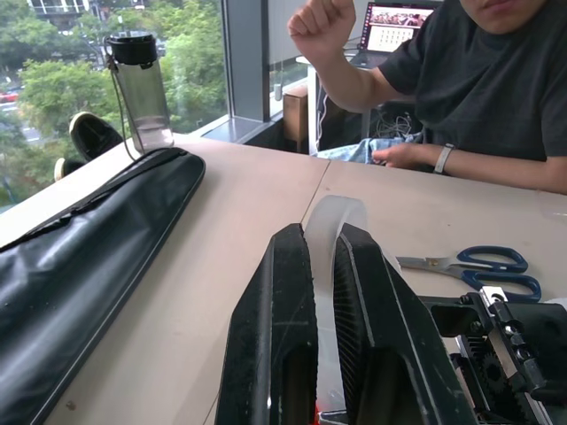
Operator: How far apart are the point at (x=107, y=199) and the point at (x=474, y=374) in real space, point to point in centimetres? Leave out the unit.
Robot: 38.3
Operator: Tell me how far into the scene the point at (x=522, y=320) sits, measured from the camera. Use centimetres. Leave out the unit.
Robot: 14.5
Operator: Depth reading at the point at (x=107, y=199) in centimetres? Leave out the unit.
Robot: 39.5
